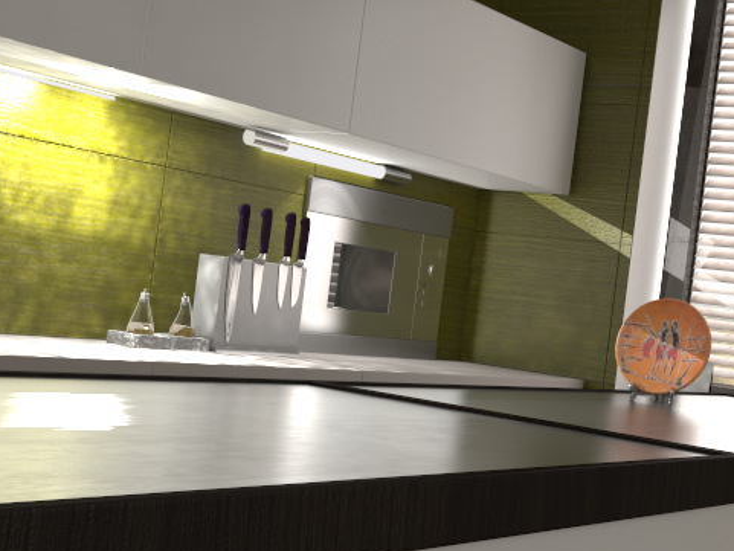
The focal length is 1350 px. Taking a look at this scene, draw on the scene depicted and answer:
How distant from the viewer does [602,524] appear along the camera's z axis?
48.8 inches

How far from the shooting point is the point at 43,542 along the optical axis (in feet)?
2.40

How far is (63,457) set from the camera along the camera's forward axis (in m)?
0.95

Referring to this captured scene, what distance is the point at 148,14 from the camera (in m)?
2.72

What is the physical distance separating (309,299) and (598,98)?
1.11 metres

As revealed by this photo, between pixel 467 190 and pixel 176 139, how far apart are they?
1.22m

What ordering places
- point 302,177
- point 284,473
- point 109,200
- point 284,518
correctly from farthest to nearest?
point 302,177
point 109,200
point 284,473
point 284,518

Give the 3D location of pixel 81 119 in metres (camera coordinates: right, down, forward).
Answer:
(-0.61, -0.34, 3.04)

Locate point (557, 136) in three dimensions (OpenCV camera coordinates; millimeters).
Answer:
(563, -411, 3970)

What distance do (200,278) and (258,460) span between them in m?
2.23

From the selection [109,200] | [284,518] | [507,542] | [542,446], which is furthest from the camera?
[109,200]

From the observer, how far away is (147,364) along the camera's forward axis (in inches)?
103

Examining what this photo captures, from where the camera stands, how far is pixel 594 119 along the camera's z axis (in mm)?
4041

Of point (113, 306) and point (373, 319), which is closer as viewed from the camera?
point (113, 306)

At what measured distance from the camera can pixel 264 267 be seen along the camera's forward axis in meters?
3.31

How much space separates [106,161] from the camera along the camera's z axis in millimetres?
3103

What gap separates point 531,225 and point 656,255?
40 centimetres

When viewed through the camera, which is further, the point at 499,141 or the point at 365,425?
the point at 499,141

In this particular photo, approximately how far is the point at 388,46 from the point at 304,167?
46cm

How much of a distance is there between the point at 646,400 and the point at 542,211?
173 centimetres

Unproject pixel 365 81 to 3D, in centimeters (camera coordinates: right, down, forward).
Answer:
(0, -46, 325)

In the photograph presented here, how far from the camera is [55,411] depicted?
4.00ft

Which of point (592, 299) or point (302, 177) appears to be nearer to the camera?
point (302, 177)
